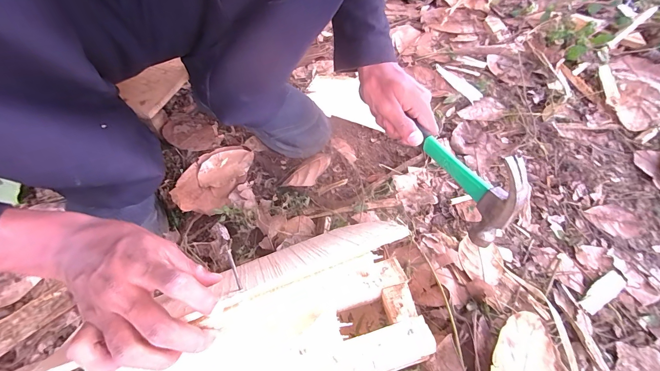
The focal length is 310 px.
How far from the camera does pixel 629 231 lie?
0.375m

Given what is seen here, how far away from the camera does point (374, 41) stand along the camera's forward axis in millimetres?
366

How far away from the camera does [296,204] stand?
0.403m

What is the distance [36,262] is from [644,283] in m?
0.592

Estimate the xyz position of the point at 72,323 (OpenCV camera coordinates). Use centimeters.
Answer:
(-27.6, 14.7, 32.8)

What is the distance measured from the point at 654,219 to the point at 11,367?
29.38 inches

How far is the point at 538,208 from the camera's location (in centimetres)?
39.5

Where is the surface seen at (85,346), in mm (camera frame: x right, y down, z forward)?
(-169, 111, 212)

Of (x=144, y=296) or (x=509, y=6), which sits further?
(x=509, y=6)

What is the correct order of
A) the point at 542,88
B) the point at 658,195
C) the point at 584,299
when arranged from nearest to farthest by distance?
the point at 584,299 < the point at 658,195 < the point at 542,88

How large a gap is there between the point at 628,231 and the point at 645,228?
25mm

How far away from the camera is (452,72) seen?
1.788ft

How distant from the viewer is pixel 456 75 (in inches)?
21.32

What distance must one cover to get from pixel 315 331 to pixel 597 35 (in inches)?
27.87

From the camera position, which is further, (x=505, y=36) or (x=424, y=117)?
(x=505, y=36)

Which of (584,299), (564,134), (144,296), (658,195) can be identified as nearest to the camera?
(144,296)

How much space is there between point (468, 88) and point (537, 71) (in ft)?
0.430

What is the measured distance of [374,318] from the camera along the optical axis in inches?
12.46

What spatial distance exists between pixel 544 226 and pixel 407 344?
24.6 centimetres

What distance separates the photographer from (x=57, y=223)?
25.6cm

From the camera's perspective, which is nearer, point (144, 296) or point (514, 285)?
point (144, 296)

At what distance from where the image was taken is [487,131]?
46.8cm

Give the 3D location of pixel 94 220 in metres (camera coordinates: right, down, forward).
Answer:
(-0.208, 0.031, 0.271)
